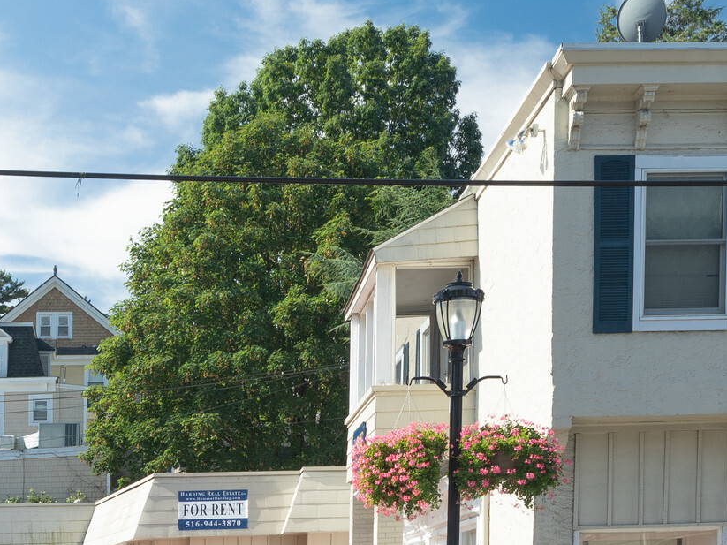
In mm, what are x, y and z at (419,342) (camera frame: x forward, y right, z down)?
(21037, 871, 1088)

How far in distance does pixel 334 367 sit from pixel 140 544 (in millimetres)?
7957

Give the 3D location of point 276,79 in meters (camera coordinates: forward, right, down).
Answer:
(39.35, -2.49, -5.55)

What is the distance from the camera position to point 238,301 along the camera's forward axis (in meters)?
33.4

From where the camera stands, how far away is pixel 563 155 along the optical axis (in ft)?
45.9

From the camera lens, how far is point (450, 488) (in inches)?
489

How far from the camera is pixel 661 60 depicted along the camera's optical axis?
13641mm

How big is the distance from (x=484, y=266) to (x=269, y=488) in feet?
29.0

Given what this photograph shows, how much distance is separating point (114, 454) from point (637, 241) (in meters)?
23.5

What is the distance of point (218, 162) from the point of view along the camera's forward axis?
34749 mm

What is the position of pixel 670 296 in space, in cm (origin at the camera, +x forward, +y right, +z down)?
(1402, 321, 25)

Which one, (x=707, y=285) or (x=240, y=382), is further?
(x=240, y=382)

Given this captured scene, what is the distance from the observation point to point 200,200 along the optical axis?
3468 cm

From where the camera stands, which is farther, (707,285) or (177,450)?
(177,450)

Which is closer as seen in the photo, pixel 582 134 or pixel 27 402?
pixel 582 134

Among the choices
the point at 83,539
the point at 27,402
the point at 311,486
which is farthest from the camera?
the point at 27,402

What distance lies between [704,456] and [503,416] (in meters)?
2.23

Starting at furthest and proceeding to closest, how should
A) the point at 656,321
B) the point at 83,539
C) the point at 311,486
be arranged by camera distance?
the point at 83,539 > the point at 311,486 > the point at 656,321

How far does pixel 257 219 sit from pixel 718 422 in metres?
21.5

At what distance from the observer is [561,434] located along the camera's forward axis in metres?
13.8

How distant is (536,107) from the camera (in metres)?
14.9

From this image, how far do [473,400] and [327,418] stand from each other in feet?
54.4

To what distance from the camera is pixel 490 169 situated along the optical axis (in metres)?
17.5
